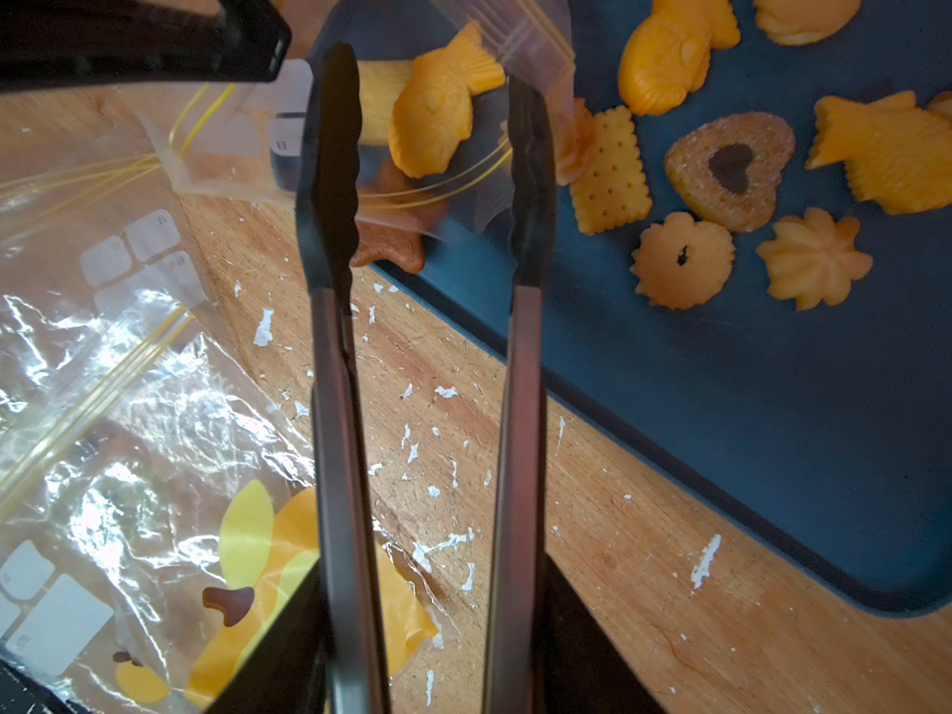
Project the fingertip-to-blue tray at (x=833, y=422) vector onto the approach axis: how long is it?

about 9.7 centimeters

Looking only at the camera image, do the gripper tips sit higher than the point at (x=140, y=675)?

yes

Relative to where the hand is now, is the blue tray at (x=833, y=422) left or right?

right

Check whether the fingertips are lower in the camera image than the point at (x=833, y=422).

yes

